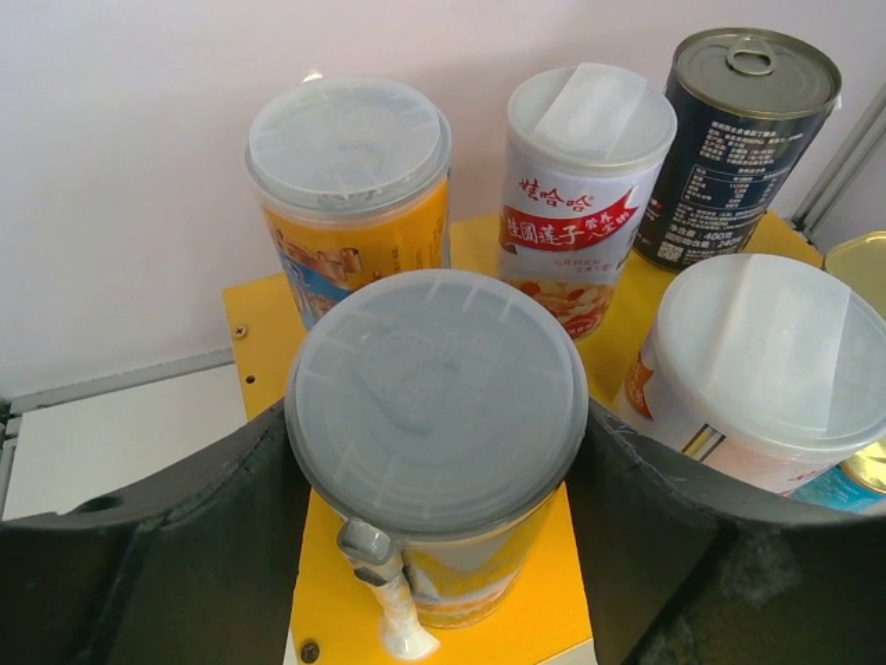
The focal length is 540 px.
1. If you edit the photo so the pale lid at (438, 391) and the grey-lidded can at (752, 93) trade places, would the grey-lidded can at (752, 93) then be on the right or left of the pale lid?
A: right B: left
B
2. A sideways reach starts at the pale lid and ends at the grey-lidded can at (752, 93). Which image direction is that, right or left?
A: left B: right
B
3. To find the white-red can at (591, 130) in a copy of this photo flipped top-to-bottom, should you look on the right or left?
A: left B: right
B
